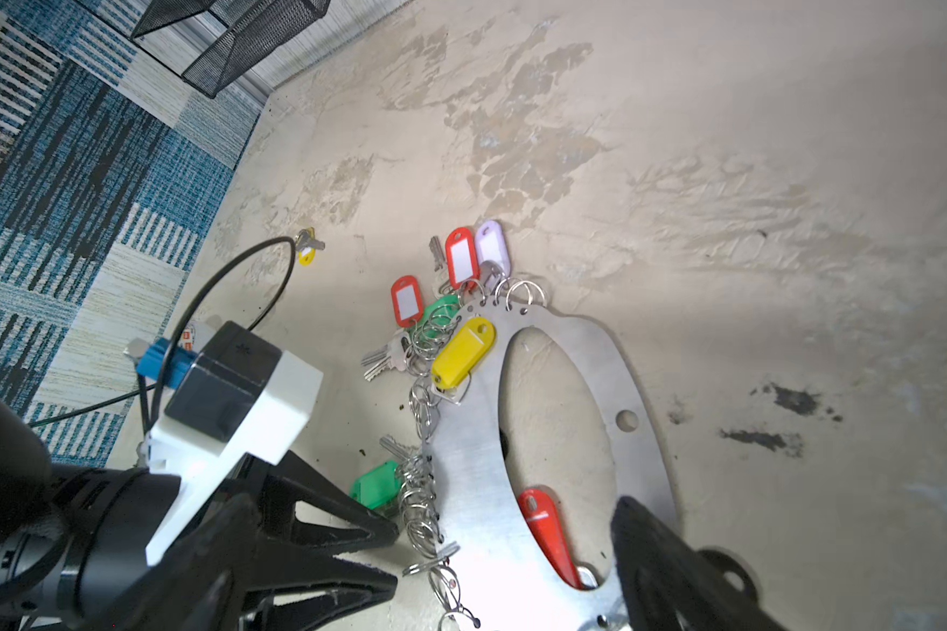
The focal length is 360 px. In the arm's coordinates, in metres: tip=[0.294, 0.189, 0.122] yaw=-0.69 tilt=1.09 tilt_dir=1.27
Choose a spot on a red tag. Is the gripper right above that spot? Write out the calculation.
Red tag: pixel (546, 530)
Going straight down, the gripper lands at: (561, 519)
Offset right in the image ≈ -0.007 m
Offset up in the image ≈ -0.004 m
Image right, in the arm's axes = (cos(yaw), sin(yaw)) = (cos(-0.69), sin(-0.69)) = (0.771, -0.637)
Image up, in the arm's axes = (-sin(yaw), cos(yaw)) = (0.637, 0.771)
Move = offset right · image right + offset up · image up = -0.007 · (0.771, -0.637) + (-0.004) · (0.637, 0.771) = (-0.008, 0.001) m
New position = tip + move = (0.294, 0.189) + (-0.008, 0.001) = (0.286, 0.190) m
Length of the move = √((-0.008)² + 0.001²) = 0.008 m
Lined up (within 0.02 m)? 0.008 < 0.02, so yes
